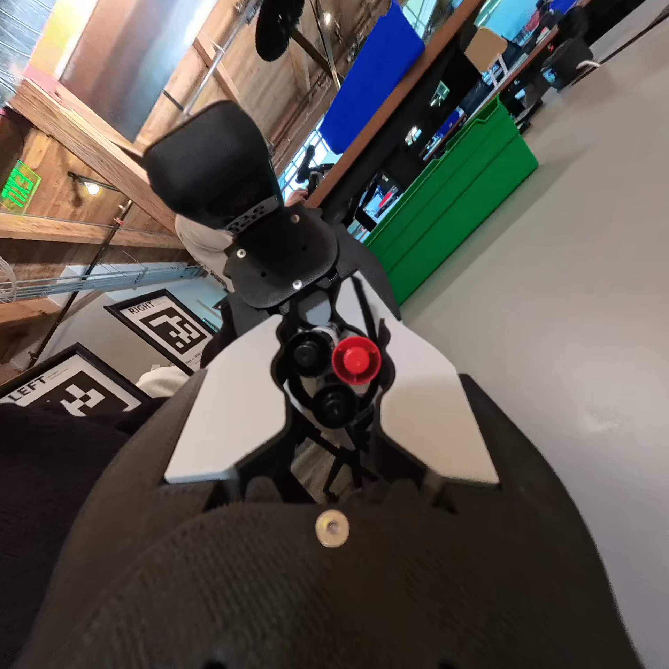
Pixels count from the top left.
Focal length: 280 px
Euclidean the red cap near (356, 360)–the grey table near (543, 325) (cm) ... 14.7
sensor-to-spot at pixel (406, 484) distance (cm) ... 6.1
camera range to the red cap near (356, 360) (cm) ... 10.3
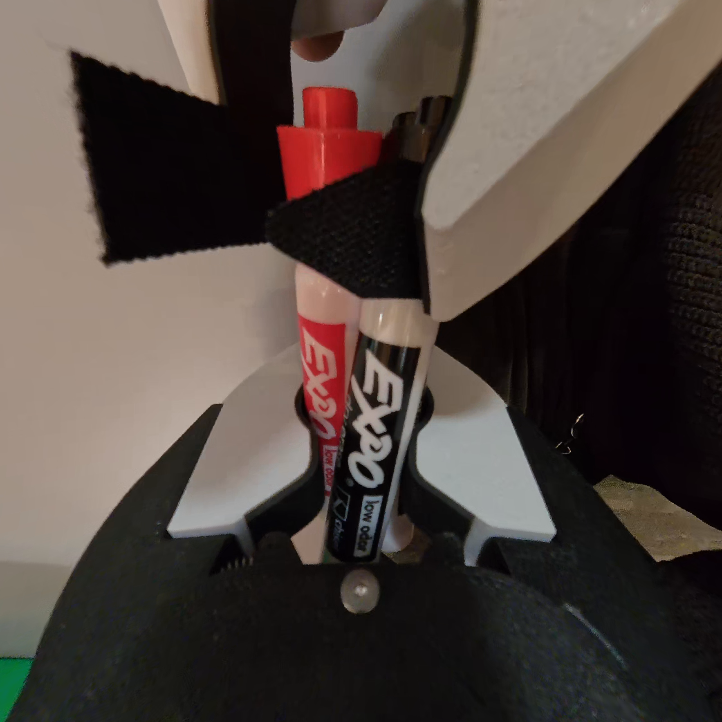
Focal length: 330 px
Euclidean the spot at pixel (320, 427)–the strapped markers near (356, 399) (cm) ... 2.3
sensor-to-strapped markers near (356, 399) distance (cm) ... 7.4
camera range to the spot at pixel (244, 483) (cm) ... 7.1
